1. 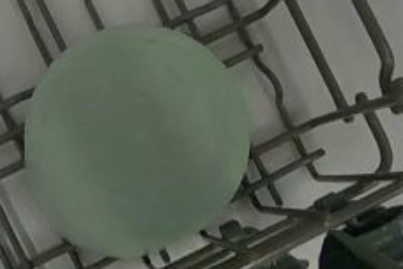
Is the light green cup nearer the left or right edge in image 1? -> left
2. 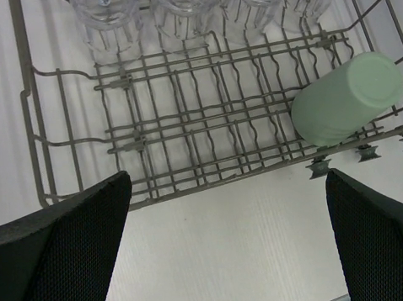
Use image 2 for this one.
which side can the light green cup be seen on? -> right
